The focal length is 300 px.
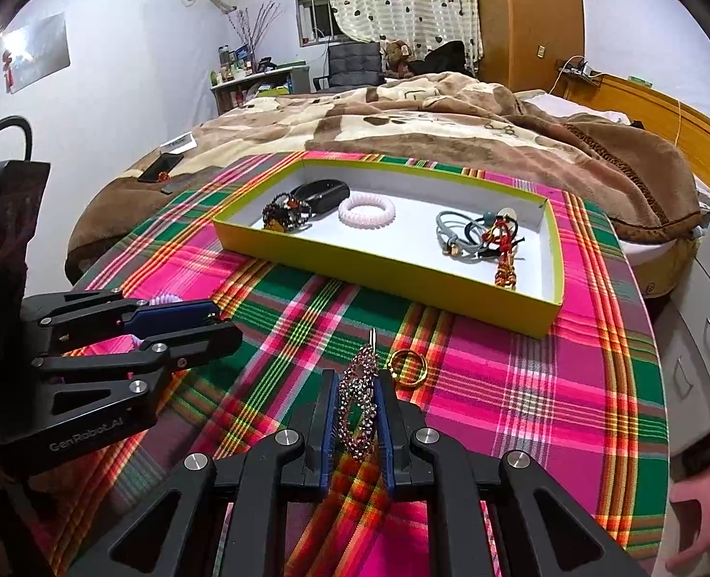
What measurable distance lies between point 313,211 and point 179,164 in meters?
0.682

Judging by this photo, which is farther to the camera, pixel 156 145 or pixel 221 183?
pixel 156 145

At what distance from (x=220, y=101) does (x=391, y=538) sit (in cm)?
283.4

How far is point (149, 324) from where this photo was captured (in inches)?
5.30

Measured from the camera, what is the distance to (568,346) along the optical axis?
0.156m

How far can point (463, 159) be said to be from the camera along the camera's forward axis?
565 mm

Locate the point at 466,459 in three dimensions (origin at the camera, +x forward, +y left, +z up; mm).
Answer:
(65, -30, -45)

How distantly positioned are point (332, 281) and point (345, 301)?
0.96 inches

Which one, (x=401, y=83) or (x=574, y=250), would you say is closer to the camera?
(x=574, y=250)

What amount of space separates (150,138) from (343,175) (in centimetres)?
196.5

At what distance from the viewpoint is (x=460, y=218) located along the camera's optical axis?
0.266 m

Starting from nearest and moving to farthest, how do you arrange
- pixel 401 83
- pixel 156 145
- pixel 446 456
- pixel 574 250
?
1. pixel 446 456
2. pixel 574 250
3. pixel 401 83
4. pixel 156 145

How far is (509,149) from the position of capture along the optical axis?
23.29 inches

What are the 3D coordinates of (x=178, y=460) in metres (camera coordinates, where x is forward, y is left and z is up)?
(0.123, 0.098, -0.094)

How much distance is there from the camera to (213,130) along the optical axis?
85.7 cm

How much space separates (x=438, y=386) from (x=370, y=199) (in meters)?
0.201

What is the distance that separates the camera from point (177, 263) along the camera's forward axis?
0.255 metres

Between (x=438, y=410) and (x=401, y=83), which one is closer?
(x=438, y=410)

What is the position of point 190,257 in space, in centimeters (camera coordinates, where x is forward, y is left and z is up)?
(26.1, 16.2, 3.2)

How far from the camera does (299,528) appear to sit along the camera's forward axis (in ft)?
0.330

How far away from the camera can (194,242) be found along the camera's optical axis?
0.281 metres

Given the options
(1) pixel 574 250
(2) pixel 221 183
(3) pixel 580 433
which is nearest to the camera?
(3) pixel 580 433

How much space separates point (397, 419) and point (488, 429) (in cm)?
7.6
